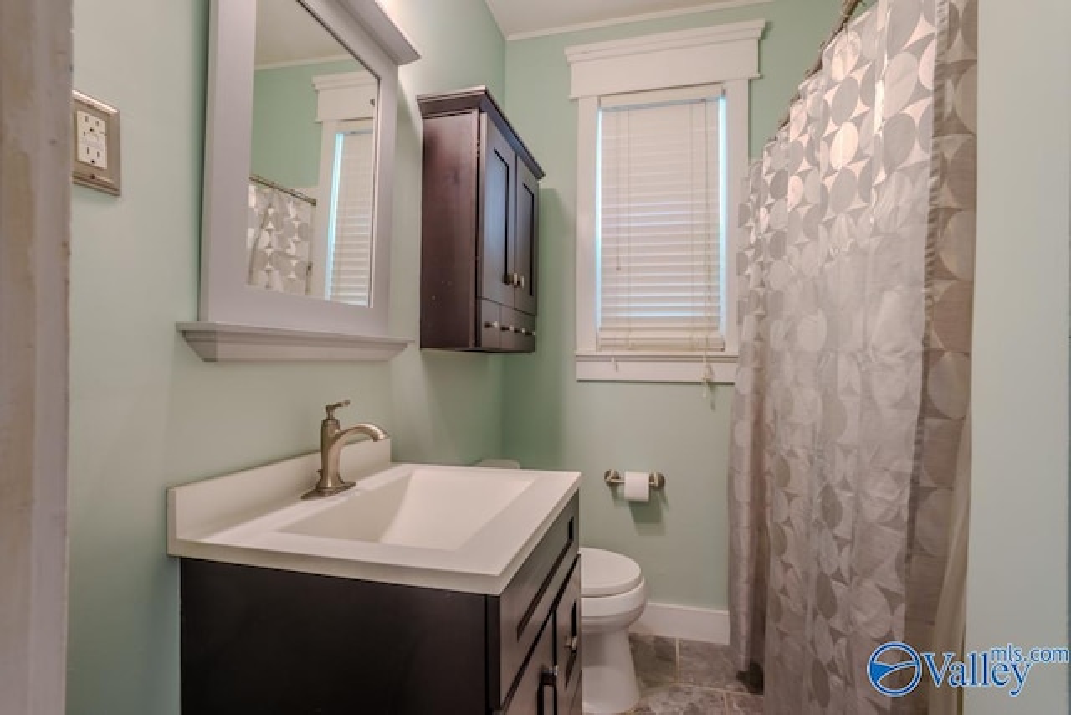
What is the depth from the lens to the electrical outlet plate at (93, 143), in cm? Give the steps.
Edges: (73, 90), (119, 195)
Real size parallel to the image plane: about 15.4 cm
Size in the image = sqrt((119 - 73)^2 + (195 - 90)^2) = 115 px
Focal length: about 480 px
Depth = focal length * real size / size in the image = 480 * 15.4 / 115 = 64.3 cm
